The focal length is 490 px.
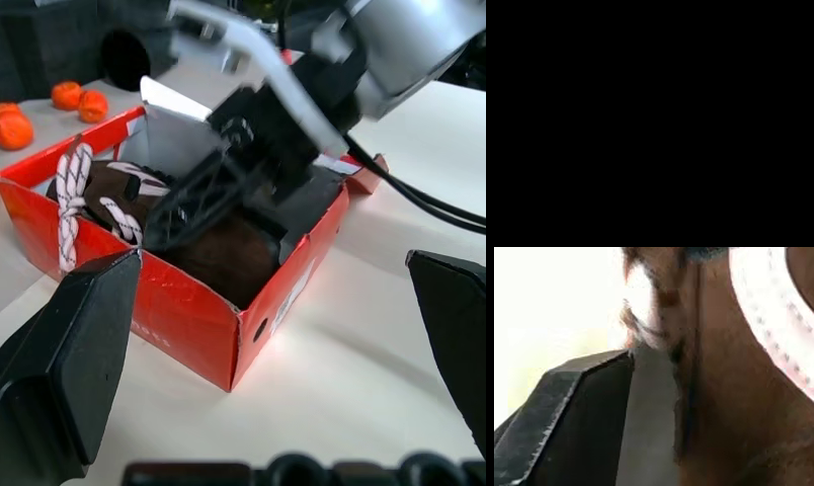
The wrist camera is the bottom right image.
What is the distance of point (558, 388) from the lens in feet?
0.252

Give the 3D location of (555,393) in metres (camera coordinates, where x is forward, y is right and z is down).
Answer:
(0.075, -0.014, 0.004)

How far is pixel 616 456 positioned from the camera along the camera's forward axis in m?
0.103

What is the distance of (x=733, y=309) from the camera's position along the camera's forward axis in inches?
3.85

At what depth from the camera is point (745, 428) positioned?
99mm

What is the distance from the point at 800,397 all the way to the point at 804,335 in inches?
0.48

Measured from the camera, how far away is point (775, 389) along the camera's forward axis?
97mm

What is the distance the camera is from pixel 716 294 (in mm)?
98

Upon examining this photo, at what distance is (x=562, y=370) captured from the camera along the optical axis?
84mm

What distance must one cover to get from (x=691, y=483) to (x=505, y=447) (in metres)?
0.049

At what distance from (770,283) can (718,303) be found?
0.037ft

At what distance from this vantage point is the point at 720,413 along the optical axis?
0.330 feet

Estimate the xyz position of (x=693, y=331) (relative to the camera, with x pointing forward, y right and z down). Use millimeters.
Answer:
(100, 8, -7)

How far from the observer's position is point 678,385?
0.107m

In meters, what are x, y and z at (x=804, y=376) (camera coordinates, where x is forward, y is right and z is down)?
(0.095, 0.030, 0.002)
